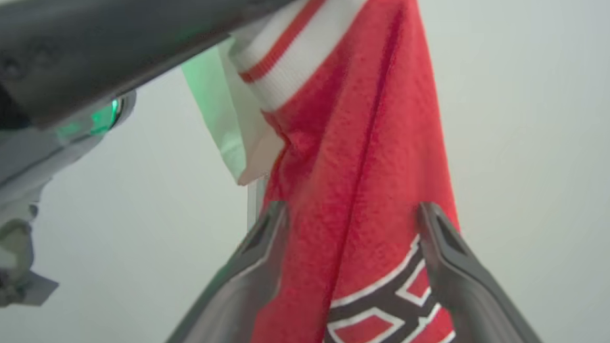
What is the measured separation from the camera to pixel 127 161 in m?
0.567

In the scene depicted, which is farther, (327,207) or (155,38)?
(327,207)

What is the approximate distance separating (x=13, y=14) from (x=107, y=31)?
0.018 meters

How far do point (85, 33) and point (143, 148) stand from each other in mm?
547

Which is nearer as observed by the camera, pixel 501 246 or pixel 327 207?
pixel 327 207

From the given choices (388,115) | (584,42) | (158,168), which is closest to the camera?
(388,115)

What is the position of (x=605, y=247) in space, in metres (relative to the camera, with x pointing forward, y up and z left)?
(0.440, -0.118, -0.467)

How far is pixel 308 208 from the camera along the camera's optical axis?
4.45 inches

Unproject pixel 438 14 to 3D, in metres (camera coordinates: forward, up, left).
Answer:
(0.546, 0.274, -0.231)

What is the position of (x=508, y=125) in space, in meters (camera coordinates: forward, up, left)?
(0.505, 0.078, -0.339)

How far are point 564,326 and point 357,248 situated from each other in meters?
0.616

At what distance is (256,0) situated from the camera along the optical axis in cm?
9.2

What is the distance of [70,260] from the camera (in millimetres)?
538

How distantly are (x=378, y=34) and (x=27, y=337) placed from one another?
0.677 m

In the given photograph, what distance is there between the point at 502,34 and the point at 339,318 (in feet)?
1.829

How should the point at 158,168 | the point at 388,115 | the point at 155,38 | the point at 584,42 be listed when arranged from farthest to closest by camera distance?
1. the point at 158,168
2. the point at 584,42
3. the point at 388,115
4. the point at 155,38

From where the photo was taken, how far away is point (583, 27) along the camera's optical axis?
16.66 inches

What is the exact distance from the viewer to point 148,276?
2.124 feet

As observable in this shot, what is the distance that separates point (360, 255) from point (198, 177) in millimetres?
614

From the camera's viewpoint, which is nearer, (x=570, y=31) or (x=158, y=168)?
(x=570, y=31)

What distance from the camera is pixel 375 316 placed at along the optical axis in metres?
0.110

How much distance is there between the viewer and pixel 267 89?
0.117 m

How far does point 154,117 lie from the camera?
22.72 inches
